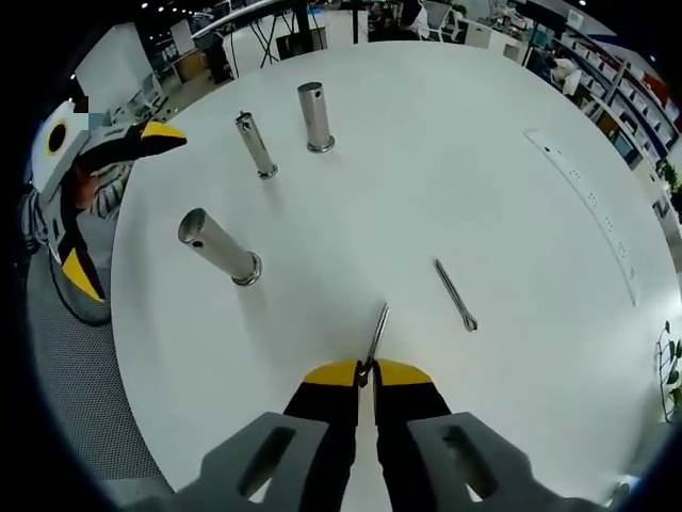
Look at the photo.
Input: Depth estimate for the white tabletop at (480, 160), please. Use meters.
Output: About 0.182 metres.
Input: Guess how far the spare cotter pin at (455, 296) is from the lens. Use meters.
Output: About 0.134 metres.
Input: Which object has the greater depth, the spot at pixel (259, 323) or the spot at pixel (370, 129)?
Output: The spot at pixel (370, 129).
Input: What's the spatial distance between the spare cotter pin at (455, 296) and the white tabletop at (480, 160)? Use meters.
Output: About 0.143 metres.
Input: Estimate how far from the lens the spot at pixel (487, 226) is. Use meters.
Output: About 0.154 metres.
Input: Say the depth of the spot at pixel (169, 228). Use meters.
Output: About 0.170 metres.
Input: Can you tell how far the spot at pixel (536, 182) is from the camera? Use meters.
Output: About 0.172 metres.
